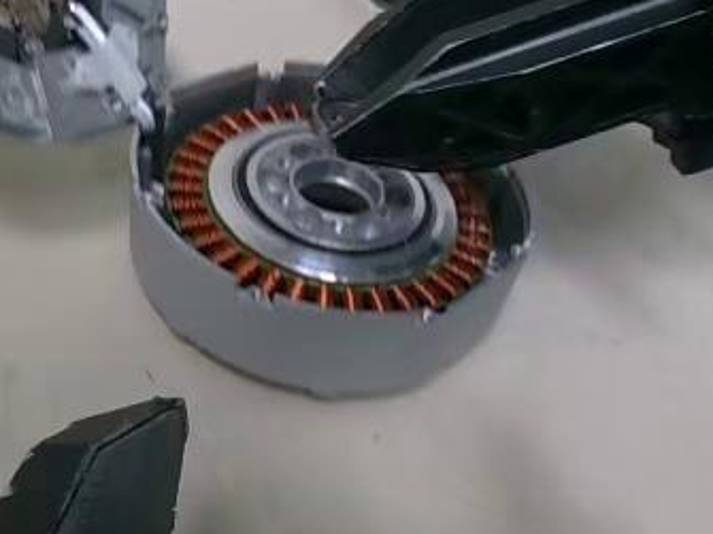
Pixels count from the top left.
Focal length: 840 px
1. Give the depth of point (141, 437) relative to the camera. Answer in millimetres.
The camera is 89 millimetres from point (141, 437).
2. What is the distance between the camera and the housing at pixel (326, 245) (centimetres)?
17.6 centimetres, roughly.
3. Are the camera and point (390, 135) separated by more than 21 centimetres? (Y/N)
N.
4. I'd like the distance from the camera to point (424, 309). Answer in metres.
Depth: 0.167 metres.
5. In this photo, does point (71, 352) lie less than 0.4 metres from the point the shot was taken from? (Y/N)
Y.
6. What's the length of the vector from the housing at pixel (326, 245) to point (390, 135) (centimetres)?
It comes to 3.0 centimetres.
